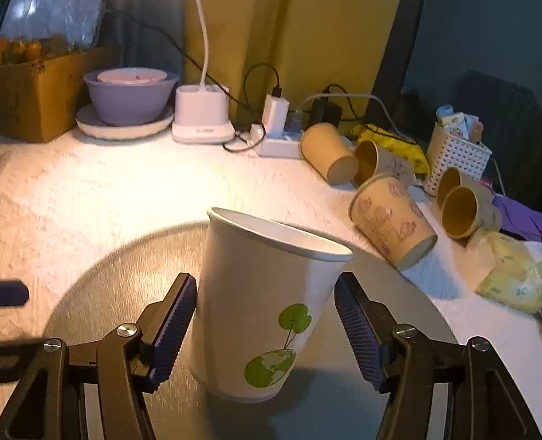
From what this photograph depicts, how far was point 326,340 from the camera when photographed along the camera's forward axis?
17.7 centimetres

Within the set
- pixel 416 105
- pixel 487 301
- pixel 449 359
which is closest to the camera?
pixel 449 359

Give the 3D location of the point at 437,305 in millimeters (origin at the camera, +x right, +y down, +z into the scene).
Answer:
(160, 85, 219)

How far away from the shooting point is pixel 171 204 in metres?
0.27

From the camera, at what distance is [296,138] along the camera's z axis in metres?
0.43

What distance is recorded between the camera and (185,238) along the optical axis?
23.5 cm

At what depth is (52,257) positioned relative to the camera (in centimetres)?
17.6

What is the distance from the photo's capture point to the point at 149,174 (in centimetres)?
30.6

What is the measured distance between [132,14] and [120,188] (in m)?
0.38

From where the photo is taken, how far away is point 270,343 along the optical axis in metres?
0.10

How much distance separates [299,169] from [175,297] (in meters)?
0.33

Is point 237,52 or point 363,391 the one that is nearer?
point 363,391

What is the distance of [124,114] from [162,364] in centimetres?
39.0

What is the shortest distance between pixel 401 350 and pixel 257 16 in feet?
1.50

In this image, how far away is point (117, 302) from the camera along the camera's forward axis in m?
0.17

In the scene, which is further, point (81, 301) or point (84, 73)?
point (84, 73)

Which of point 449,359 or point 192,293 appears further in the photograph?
point 192,293

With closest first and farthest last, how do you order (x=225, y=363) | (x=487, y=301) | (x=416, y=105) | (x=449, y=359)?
(x=449, y=359) < (x=225, y=363) < (x=487, y=301) < (x=416, y=105)

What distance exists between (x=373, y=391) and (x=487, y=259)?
20.2 centimetres

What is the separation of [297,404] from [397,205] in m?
0.20

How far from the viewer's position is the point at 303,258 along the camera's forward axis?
92mm

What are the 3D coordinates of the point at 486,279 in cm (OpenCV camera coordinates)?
(23.2, 6.8, 22.2)

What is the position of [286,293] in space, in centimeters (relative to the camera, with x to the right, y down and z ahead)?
(0.5, 2.6, 9.4)
